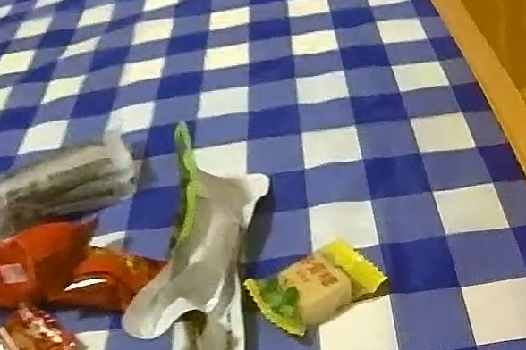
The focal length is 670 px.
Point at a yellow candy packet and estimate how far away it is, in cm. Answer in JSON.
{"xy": [327, 281], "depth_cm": 24.6}
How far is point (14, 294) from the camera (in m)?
0.274
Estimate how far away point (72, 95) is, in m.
0.415
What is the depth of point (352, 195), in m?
0.296
